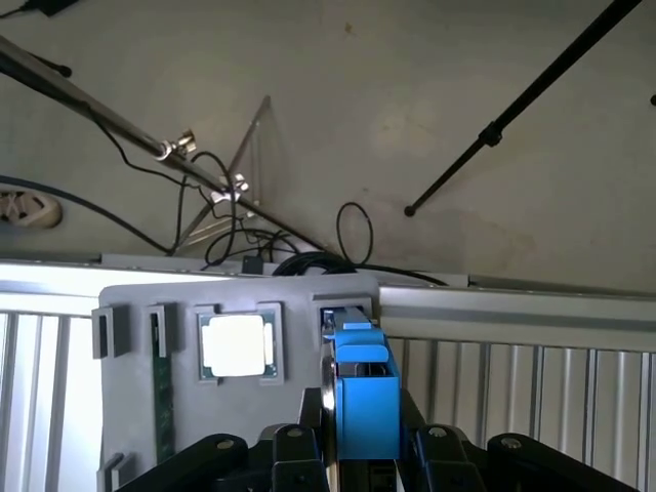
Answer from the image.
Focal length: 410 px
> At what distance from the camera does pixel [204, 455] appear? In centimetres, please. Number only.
9.1
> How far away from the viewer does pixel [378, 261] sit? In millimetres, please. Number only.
1144
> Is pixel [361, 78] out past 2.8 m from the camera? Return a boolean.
False
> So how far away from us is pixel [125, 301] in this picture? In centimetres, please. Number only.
29.5
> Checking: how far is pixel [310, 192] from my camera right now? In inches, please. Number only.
45.5
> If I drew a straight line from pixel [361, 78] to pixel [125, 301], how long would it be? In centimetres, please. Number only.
106.6
